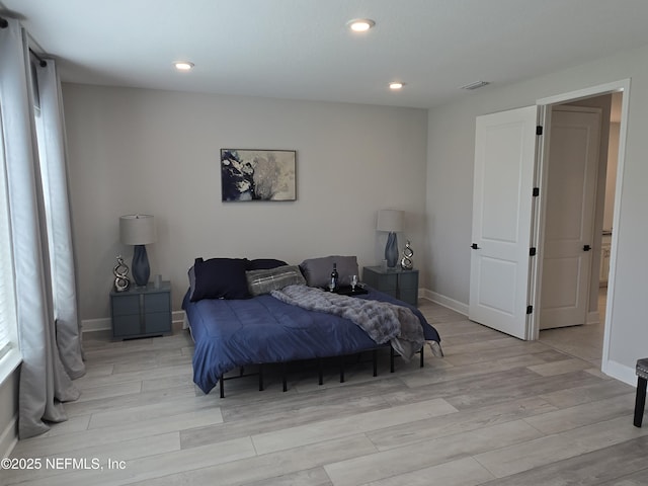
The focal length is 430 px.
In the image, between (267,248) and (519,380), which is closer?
(519,380)

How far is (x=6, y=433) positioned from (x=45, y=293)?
33.3 inches

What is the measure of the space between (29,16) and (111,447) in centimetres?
271

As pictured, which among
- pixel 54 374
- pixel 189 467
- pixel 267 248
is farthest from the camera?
pixel 267 248

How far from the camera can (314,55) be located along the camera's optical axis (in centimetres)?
350

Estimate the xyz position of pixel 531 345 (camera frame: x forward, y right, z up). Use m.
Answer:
(4.32, 2.06, -1.02)

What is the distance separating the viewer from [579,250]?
4797 millimetres

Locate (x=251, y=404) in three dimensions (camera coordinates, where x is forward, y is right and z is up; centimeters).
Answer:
(314, -52, -117)

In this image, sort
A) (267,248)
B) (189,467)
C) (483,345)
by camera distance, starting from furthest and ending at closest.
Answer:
(267,248)
(483,345)
(189,467)

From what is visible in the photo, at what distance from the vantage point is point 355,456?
2.52 metres

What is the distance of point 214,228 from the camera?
5.03 m

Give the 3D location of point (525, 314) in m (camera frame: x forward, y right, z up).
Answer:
(4.41, 2.05, -0.72)

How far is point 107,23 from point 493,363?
13.1ft

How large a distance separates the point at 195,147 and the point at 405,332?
3.07m

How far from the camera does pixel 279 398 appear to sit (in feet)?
10.6

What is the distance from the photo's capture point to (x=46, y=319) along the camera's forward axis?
111 inches

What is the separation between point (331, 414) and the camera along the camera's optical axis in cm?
300

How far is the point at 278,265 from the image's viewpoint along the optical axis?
4.92 metres

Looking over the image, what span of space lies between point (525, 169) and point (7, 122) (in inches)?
168

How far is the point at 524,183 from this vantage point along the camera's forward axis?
170 inches

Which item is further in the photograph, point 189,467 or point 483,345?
point 483,345

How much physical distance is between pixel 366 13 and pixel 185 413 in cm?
289

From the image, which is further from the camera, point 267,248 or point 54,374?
point 267,248
